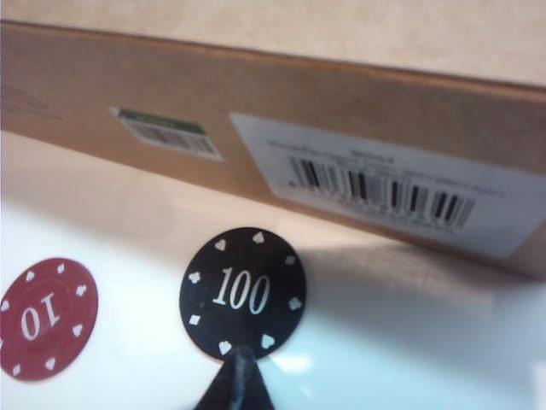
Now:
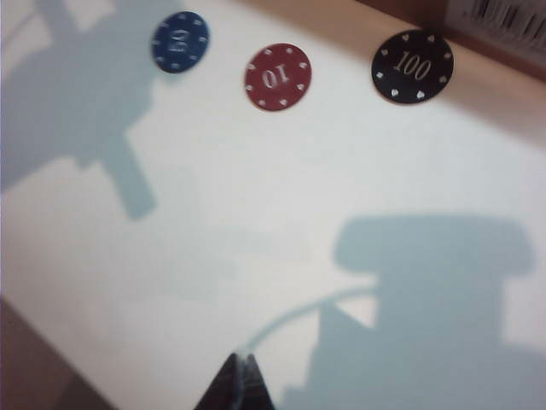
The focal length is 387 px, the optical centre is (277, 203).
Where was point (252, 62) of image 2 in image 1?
[6, 298]
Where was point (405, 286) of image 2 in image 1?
out of view
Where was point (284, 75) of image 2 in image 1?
[53, 313]
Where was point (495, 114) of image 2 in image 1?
[398, 331]
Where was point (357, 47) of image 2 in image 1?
[161, 246]
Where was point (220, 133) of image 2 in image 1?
out of view
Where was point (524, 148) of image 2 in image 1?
[468, 394]
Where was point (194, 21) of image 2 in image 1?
out of view
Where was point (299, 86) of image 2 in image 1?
[76, 330]
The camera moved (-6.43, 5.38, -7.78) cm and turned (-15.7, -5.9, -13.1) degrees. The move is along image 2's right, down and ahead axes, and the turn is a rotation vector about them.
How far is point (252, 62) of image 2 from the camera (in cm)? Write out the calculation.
Same point in image 1: (6, 298)
Lens distortion: small
Without the rotation = (6, 298) rotated by (15.7, 5.9, 13.1) degrees = (62, 134)
Disparity in x = 62 − 252 = -190 px
Pixels from centre = 62 − 277 = -215 px
Depth = (focal length × move right − pixels from centre × move ahead) / disparity = (387 × (-6.43) − (-215) × (-7.78)) / (-190) = (-2488.41 − 1672.7) / (-190) = -4161.11 / (-190) = 21.9 cm
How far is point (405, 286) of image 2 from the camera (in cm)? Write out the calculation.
Same point in image 1: out of view, so can't triangulate
Depth by eye ≈ 17.9 cm
